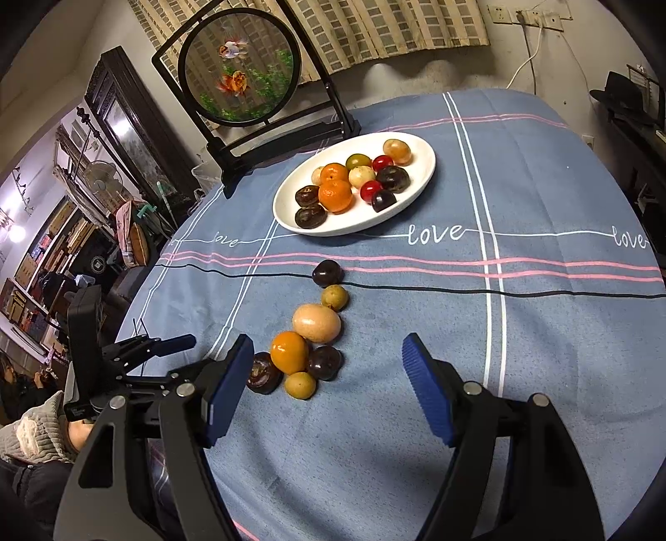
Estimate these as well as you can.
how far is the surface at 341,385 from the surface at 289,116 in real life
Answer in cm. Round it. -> About 53 centimetres.
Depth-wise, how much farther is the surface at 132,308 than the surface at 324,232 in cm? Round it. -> About 18 centimetres.
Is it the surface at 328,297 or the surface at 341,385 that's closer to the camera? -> The surface at 341,385.
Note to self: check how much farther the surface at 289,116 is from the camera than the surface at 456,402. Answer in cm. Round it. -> About 41 centimetres.
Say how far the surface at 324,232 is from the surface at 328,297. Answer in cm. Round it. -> About 8 centimetres.
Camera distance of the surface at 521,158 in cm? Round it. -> About 25 centimetres.
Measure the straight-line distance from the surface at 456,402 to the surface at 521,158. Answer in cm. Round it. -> About 35 centimetres.
